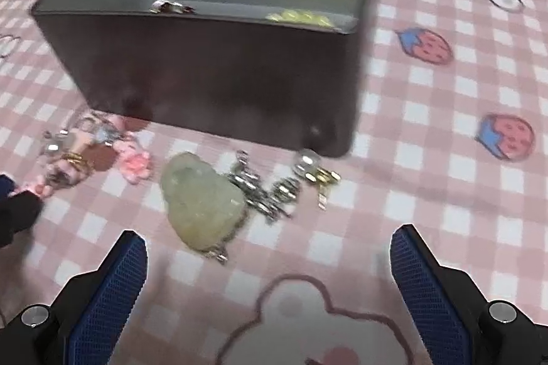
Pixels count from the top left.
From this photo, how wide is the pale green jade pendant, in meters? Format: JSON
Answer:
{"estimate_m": 0.029}
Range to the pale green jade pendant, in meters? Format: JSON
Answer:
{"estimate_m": 0.141}
